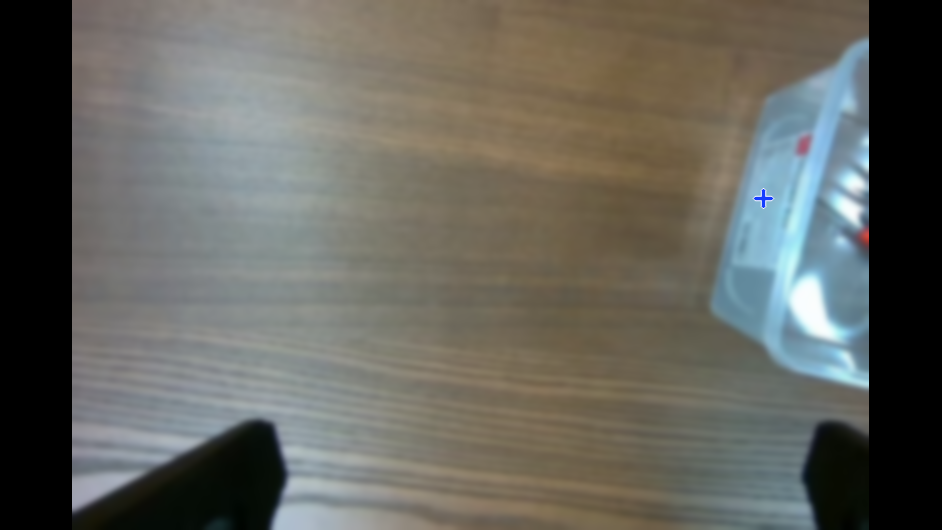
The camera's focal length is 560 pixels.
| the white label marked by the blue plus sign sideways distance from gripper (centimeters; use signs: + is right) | 13.3 |
